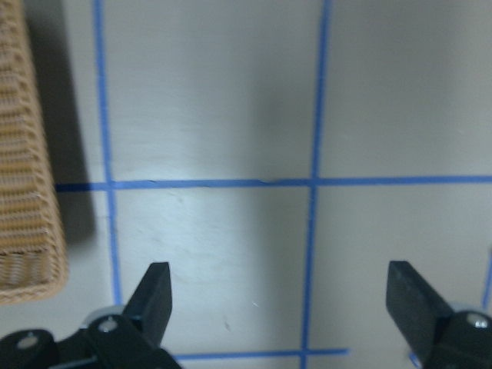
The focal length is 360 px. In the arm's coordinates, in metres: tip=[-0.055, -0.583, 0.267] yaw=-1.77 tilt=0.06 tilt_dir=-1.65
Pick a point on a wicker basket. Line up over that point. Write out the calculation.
Wicker basket: pixel (33, 259)
Going straight down, the gripper lands at: (252, 170)
Error right in the picture ≈ -0.253 m
Error up in the picture ≈ -0.094 m
Picture right, in the arm's axes = (cos(yaw), sin(yaw)) = (cos(-1.77), sin(-1.77)) = (-0.198, -0.980)
Picture up, in the arm's axes = (-sin(yaw), cos(yaw)) = (0.980, -0.198)
Move = error right × picture right + error up × picture up = -0.253 × (-0.198, -0.980) + (-0.094) × (0.980, -0.198) = (-0.042, 0.267) m
New position = tip + move = (-0.055, -0.583) + (-0.042, 0.267) = (-0.097, -0.316) m
Length of the move = √((-0.042)² + 0.267²) = 0.270 m
Lined up to begin with (within 0.02 m)? 0.270 ≥ 0.02, so no
